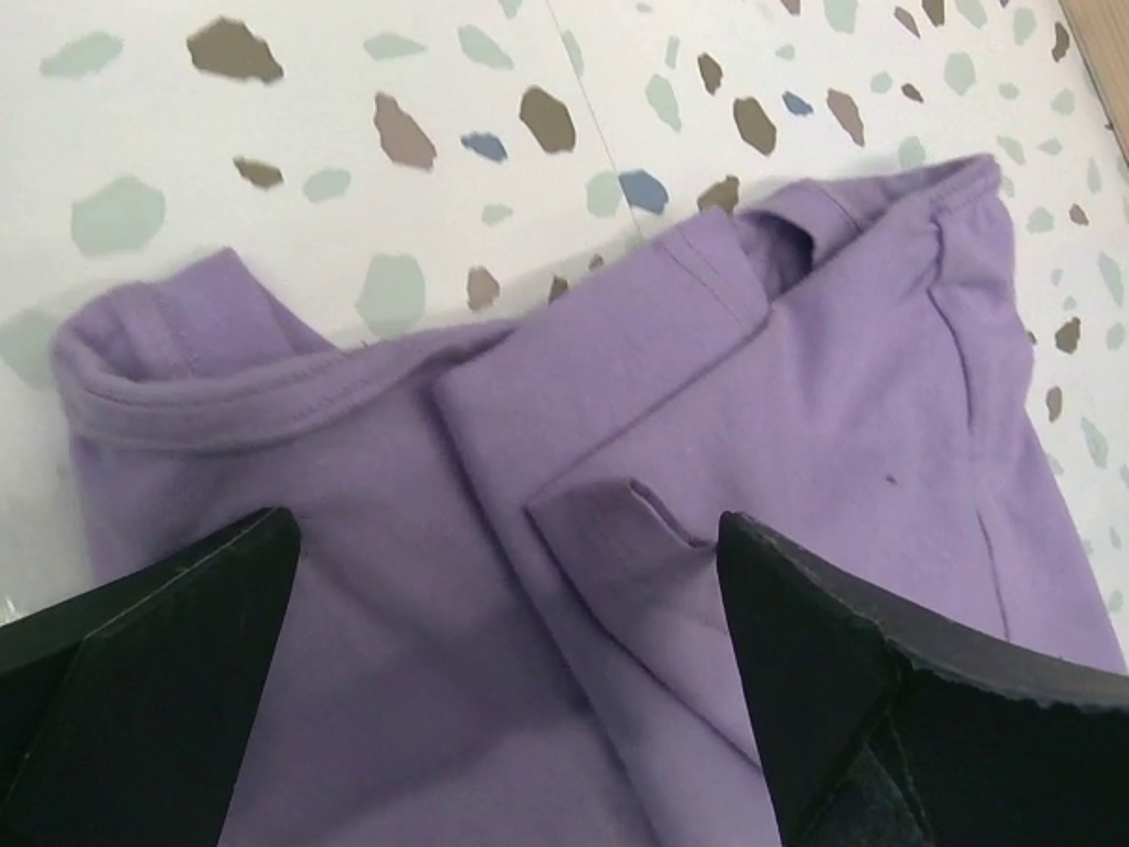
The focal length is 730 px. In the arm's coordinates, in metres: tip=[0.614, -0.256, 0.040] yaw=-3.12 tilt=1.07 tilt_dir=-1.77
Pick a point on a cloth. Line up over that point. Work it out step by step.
Cloth: at (504, 668)
Spot straight below the gripper: (476, 527)
Gap right in the picture ≈ 0.009 m
Gap up in the picture ≈ -0.032 m
Picture right, in the arm's axes = (cos(yaw), sin(yaw)) = (cos(-3.12), sin(-3.12)) = (-1.000, -0.022)
Picture up, in the arm's axes = (-sin(yaw), cos(yaw)) = (0.022, -1.000)
Move = gap right × picture right + gap up × picture up = 0.009 × (-1.000, -0.022) + (-0.032) × (0.022, -1.000) = (-0.010, 0.032) m
Target = tip + move = (0.614, -0.256) + (-0.010, 0.032) = (0.604, -0.224) m
Length of the move = √((-0.010)² + 0.032²) = 0.034 m
Lined up to begin with (within 0.02 m)? 0.034 ≥ 0.02, so no
